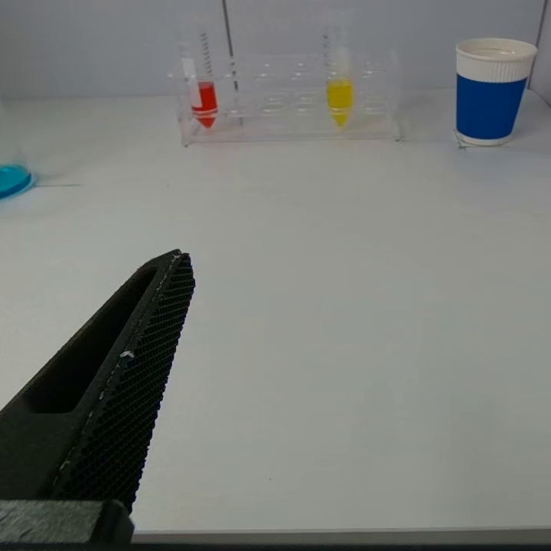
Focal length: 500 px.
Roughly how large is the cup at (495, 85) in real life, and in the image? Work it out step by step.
True span ≈ 11.0 cm
Edges: (495, 145), (496, 38)
Apparent span = √((496 - 495)² + (145 - 38)²) = 107 px
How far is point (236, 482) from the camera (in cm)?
23.3
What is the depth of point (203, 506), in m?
0.224
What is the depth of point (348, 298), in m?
0.336
